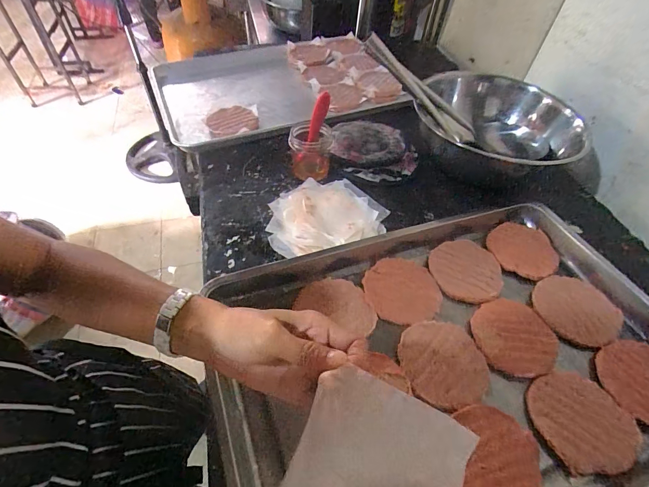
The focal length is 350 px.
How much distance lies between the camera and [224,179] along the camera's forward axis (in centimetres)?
69.6

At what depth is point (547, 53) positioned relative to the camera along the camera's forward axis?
83.7cm

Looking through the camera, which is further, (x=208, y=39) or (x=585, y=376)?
(x=208, y=39)

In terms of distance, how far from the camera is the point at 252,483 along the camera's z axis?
0.369m

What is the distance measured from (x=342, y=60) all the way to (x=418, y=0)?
1.293 feet

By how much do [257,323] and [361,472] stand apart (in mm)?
116

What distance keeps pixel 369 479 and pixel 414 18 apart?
138.0cm

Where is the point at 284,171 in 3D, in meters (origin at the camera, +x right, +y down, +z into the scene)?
(-0.081, -0.145, 0.708)

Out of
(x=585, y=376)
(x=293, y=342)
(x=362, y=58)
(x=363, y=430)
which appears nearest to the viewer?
(x=363, y=430)

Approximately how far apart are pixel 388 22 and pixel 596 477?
4.645ft

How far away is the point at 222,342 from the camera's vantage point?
0.254m

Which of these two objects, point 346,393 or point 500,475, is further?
point 500,475

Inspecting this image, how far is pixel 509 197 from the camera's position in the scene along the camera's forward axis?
633 millimetres

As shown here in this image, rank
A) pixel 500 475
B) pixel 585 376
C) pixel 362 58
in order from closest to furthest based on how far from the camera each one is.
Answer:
pixel 500 475 → pixel 585 376 → pixel 362 58

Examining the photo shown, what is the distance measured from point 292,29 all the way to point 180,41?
0.425 metres

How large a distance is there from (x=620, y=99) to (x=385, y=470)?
32.17 inches

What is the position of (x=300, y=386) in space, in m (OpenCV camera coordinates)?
(-0.019, 0.110, 0.267)

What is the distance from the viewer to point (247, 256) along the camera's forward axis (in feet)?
1.894

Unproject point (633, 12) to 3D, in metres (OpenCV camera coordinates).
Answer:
(0.533, -0.398, 0.602)

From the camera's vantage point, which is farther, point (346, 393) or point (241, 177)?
point (241, 177)

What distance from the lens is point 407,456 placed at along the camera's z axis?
0.220 metres

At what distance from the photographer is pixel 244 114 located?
815mm

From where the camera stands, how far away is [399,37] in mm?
1318
